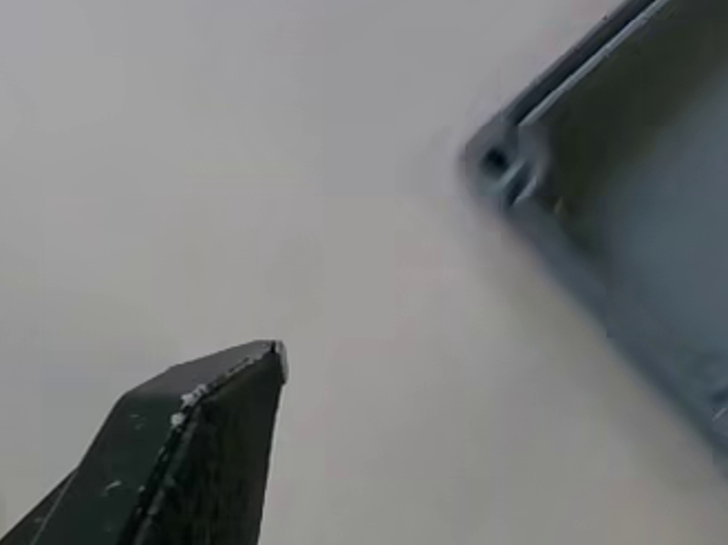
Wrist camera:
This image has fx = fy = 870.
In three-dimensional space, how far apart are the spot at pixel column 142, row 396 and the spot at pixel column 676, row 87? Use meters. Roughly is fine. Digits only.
0.10
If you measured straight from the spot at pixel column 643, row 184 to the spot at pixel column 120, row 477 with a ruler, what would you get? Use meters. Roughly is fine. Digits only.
0.10
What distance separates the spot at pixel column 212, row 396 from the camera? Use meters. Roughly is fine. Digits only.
0.08
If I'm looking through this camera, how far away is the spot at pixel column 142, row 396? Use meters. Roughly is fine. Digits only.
0.08
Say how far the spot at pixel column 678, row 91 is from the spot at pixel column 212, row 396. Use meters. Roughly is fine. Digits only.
0.09
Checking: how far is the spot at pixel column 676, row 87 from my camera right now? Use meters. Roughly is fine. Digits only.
0.14
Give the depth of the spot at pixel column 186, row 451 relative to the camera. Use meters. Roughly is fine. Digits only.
0.07
